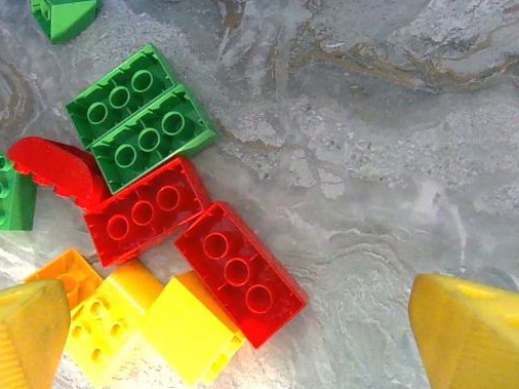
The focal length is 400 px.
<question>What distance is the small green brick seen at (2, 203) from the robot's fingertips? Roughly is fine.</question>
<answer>0.20 meters</answer>
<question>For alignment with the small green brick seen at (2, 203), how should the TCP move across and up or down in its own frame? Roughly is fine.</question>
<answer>0.14 meters left, 0.06 meters down</answer>
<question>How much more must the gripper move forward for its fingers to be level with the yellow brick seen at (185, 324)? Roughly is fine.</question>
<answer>0.06 meters</answer>
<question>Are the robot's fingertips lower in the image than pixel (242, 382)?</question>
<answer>no</answer>
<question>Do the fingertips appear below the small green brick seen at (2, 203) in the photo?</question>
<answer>yes</answer>
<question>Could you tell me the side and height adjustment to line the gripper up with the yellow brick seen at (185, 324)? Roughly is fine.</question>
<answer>0.02 meters left, 0.08 meters down</answer>
